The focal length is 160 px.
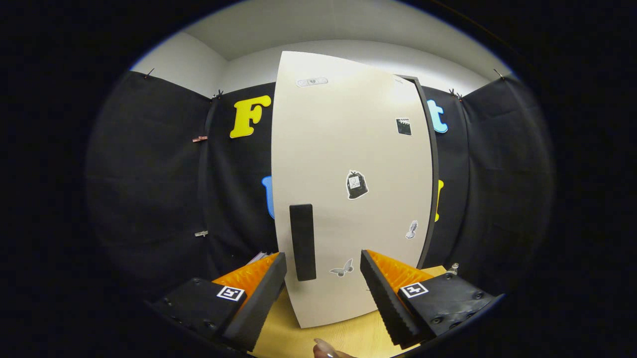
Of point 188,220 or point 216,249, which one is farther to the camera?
point 216,249

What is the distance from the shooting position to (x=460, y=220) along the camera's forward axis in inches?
30.15

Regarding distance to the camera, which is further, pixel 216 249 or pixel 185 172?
pixel 216 249

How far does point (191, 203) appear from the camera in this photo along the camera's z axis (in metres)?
0.72

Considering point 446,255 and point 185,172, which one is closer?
point 185,172

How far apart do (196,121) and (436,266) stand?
1997mm

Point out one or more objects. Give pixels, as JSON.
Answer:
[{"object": "shoe cabinet door", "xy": [348, 174]}, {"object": "light wooden tabletop", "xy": [325, 335]}]

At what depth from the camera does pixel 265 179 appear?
813mm

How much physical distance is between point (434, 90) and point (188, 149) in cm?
163.4

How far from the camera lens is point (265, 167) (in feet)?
2.65

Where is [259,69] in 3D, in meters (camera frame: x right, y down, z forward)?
(-0.440, -0.925, 0.787)

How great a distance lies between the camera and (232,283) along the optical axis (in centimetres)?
7.9

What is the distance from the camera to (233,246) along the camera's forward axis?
0.82 meters

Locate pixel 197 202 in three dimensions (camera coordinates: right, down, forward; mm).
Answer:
(-754, 115, 770)

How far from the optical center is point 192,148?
739mm

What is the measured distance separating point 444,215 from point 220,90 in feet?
5.91

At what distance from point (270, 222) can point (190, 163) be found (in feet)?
2.10

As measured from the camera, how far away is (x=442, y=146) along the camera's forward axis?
0.74 metres
